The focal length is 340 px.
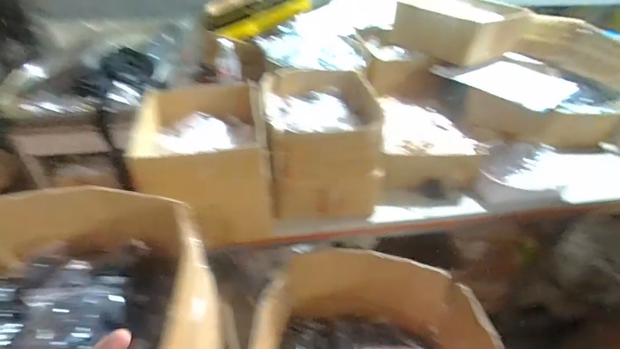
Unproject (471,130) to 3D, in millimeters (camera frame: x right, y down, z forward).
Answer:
(487, -133, 1039)

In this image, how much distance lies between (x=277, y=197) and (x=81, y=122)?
98.3cm

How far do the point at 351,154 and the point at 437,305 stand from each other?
406 mm

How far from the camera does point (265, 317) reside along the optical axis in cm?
84.6

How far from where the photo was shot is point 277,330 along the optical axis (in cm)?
84.1

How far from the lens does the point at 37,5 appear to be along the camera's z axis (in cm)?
130.7

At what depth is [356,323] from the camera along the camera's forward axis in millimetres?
878

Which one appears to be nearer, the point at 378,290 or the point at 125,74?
the point at 378,290

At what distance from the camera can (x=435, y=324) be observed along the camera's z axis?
0.793 meters

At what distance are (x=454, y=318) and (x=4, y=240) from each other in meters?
0.845

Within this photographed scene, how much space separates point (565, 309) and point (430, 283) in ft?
2.402

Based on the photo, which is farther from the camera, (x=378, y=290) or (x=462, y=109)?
(x=462, y=109)

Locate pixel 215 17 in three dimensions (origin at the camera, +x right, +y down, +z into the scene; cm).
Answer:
(-33.0, -54.7, 120.0)

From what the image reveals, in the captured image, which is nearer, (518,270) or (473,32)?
(473,32)

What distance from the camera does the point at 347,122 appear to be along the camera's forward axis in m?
0.862

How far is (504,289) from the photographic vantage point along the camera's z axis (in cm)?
142.1

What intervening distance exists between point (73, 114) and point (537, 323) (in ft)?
6.226

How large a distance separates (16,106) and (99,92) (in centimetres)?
28.8

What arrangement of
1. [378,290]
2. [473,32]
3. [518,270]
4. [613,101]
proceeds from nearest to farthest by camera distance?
[378,290] → [473,32] → [613,101] → [518,270]

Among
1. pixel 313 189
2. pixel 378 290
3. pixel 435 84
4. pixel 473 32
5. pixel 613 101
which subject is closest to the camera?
pixel 313 189

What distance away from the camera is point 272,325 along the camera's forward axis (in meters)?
0.842

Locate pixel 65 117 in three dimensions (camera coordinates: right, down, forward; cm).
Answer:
(-91.0, -21.3, 128.0)

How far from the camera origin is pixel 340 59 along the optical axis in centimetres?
102.5
